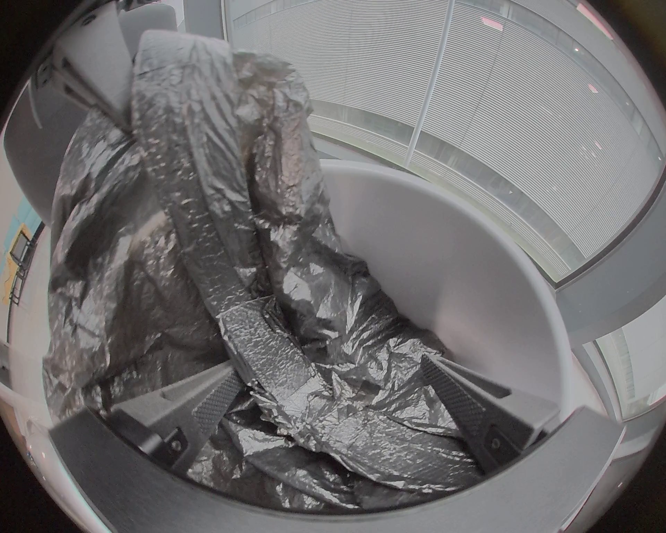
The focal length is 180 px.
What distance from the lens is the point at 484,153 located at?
0.275 meters
